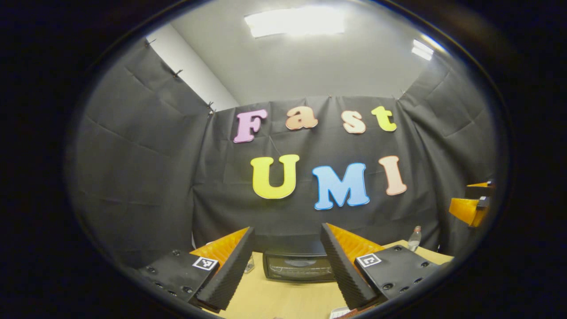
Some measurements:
The camera is separated from the spot at pixel 226,77 by 218cm.
Seen from the camera, the spot at pixel 210,167 lies at a depth of 105cm.
Between the spot at pixel 370,76 and the spot at pixel 278,147, the nearer to the camera turns out to be the spot at pixel 278,147.
The Euclidean distance from the spot at pixel 226,77 to the spot at pixel 384,146 measures 291cm.
A string stretched from the spot at pixel 337,102 to the spot at pixel 278,147 would measure 75cm.
The camera is separated from the spot at pixel 384,146 by 90cm.
From where the picture was taken, the spot at pixel 337,102 is about 117cm away.
